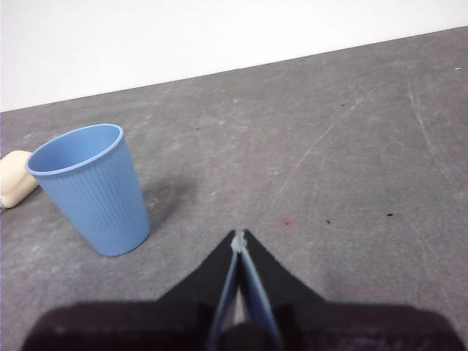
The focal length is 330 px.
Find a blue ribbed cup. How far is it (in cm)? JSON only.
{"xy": [83, 170], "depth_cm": 25.1}
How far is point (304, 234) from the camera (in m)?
0.286
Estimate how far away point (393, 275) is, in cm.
23.7
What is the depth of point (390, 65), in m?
0.560
